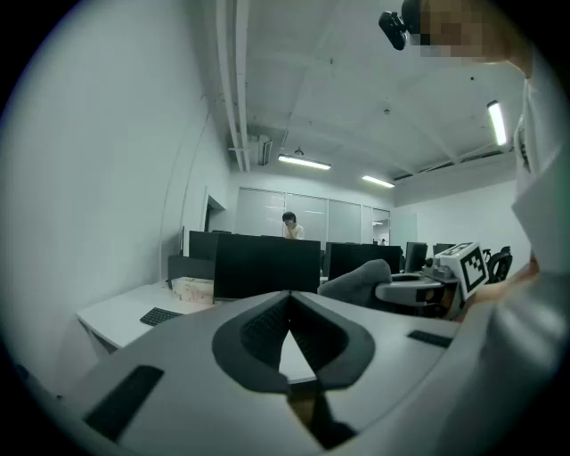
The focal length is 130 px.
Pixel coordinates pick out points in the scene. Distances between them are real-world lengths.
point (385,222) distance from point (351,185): 180.4 centimetres
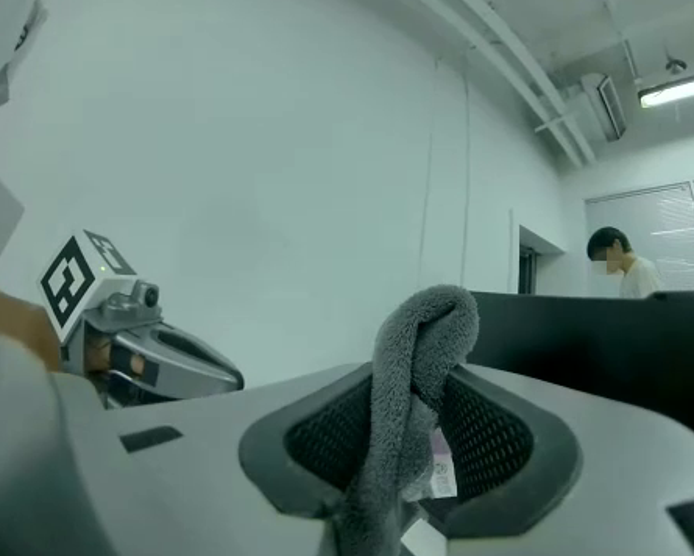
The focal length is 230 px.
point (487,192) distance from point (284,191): 126.6 centimetres
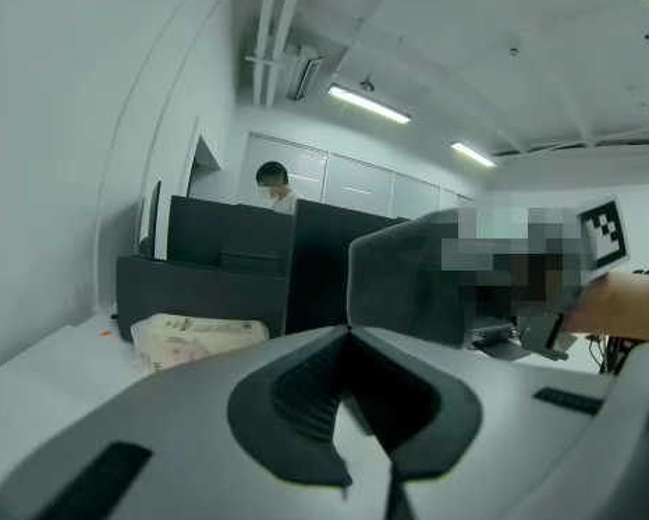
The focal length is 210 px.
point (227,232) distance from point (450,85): 350.6 centimetres
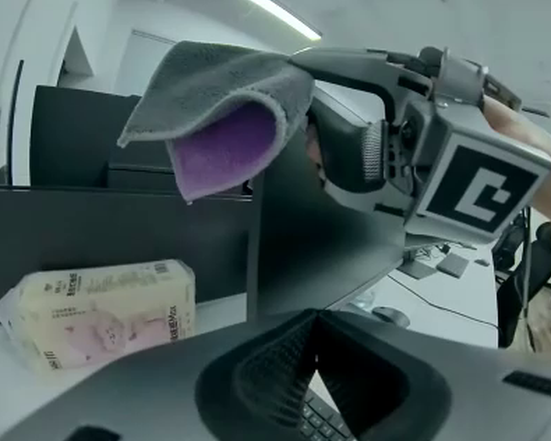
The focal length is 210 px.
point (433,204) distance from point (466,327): 68.0 centimetres
